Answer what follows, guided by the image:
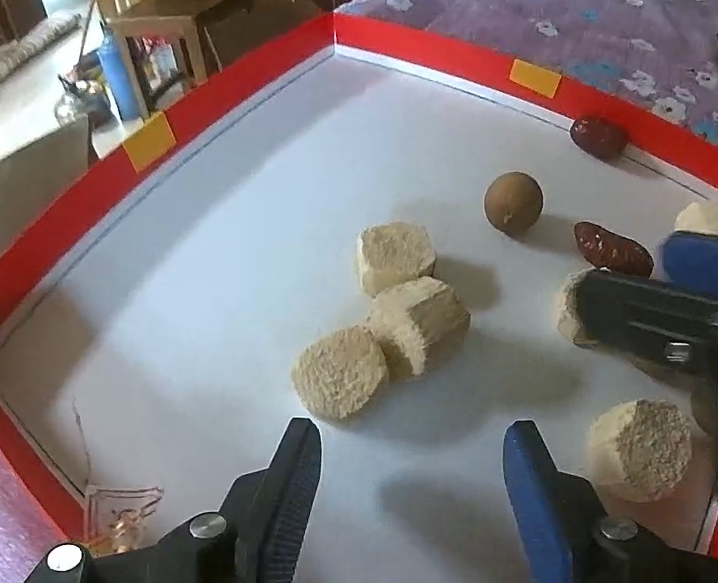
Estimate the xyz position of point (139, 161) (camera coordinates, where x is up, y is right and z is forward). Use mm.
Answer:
(58, -98, 201)

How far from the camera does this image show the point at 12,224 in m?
0.64

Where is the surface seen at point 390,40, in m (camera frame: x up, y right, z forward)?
(0.140, 0.015, 0.253)

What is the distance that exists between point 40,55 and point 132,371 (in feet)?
10.10

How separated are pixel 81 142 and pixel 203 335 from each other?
765mm

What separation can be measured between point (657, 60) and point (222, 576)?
15.16 inches

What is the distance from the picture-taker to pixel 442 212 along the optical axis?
19.0 cm

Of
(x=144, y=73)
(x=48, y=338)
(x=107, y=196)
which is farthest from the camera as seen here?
(x=144, y=73)

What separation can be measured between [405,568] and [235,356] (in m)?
0.08

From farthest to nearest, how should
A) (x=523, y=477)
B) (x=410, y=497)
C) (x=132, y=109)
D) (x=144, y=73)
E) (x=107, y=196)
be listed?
1. (x=132, y=109)
2. (x=144, y=73)
3. (x=107, y=196)
4. (x=410, y=497)
5. (x=523, y=477)

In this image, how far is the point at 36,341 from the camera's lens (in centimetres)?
16.6

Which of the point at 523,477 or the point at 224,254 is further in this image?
the point at 224,254

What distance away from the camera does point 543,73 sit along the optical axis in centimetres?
21.6

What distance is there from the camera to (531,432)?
0.353ft

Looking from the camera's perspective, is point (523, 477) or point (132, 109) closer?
point (523, 477)

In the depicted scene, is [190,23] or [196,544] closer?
[196,544]

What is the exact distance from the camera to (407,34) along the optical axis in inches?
9.60

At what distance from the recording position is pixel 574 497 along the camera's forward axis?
8.1cm

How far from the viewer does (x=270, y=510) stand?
0.08 metres

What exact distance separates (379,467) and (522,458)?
0.05 m

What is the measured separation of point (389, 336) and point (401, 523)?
52 mm

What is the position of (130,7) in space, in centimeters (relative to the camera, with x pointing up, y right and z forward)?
(84.0, -69.6, 119.3)

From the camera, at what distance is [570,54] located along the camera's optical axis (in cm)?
28.2
